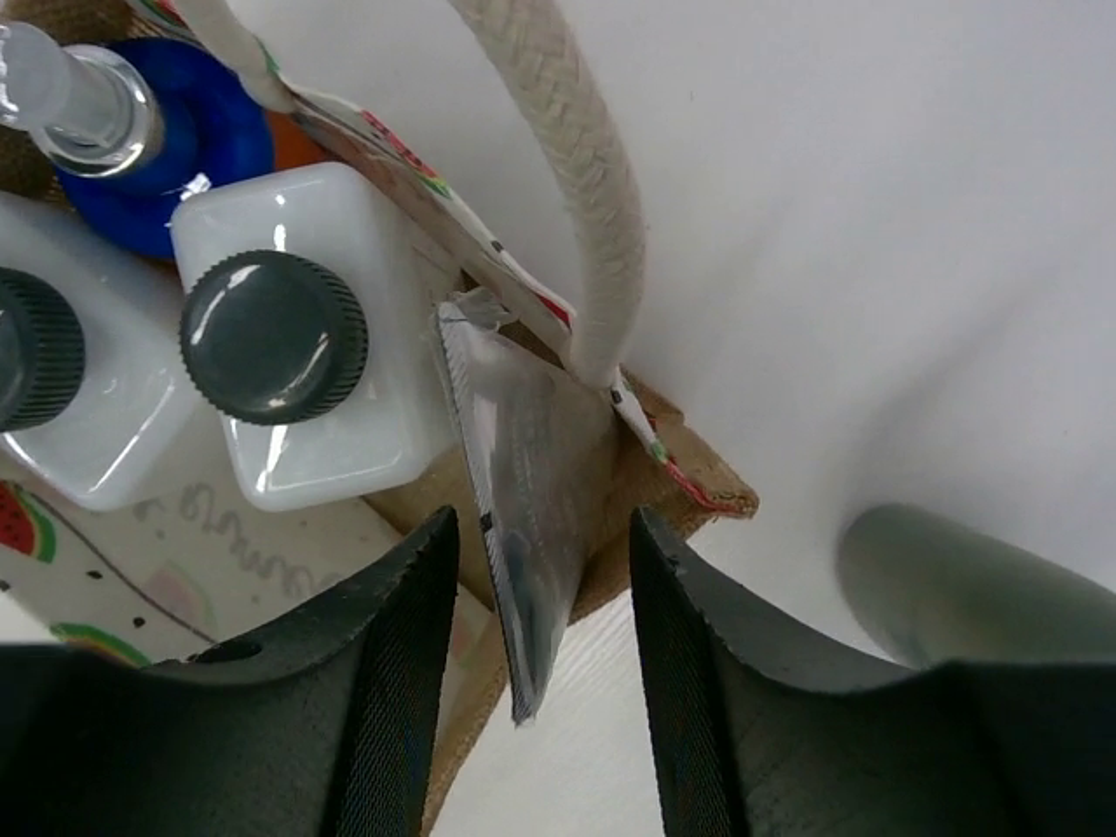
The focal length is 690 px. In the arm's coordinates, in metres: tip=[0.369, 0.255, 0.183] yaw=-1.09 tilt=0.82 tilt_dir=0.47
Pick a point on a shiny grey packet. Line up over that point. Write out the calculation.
Shiny grey packet: pixel (525, 508)
Where the gripper would land: (540, 516)
Gap right in the image ≈ -0.004 m
Gap up in the image ≈ 0.004 m
Image right, in the arm's axes = (cos(yaw), sin(yaw)) = (cos(-1.09), sin(-1.09)) = (0.462, -0.887)
Image up, in the arm's axes = (-sin(yaw), cos(yaw)) = (0.887, 0.462)
Move = gap right · image right + gap up · image up = -0.004 · (0.462, -0.887) + 0.004 · (0.887, 0.462) = (0.002, 0.005) m
Goal = tip + move = (0.369, 0.255) + (0.002, 0.005) = (0.371, 0.260) m
Length of the move = √(0.002² + 0.005²) = 0.005 m
Lined up already (within 0.02 m)? 0.005 < 0.02, so yes
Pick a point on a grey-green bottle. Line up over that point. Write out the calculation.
Grey-green bottle: pixel (977, 593)
Where the gripper would land: (540, 516)
Gap right in the image ≈ 0.142 m
Gap up in the image ≈ -0.037 m
Image right, in the arm's axes = (cos(yaw), sin(yaw)) = (cos(-1.09), sin(-1.09)) = (0.462, -0.887)
Image up, in the arm's axes = (-sin(yaw), cos(yaw)) = (0.887, 0.462)
Move = gap right · image right + gap up · image up = 0.142 · (0.462, -0.887) + (-0.037) · (0.887, 0.462) = (0.033, -0.143) m
Goal = tip + move = (0.369, 0.255) + (0.033, -0.143) = (0.402, 0.112) m
Length of the move = √(0.033² + (-0.143)²) = 0.147 m
Lined up already (within 0.02 m)? 0.147 ≥ 0.02, so no
